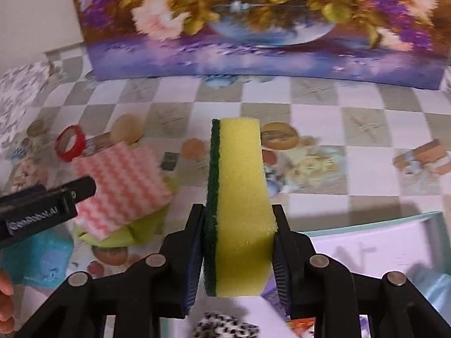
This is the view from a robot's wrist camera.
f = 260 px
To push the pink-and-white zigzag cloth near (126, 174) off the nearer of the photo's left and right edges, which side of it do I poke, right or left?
right

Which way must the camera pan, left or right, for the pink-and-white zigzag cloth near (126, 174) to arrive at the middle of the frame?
left

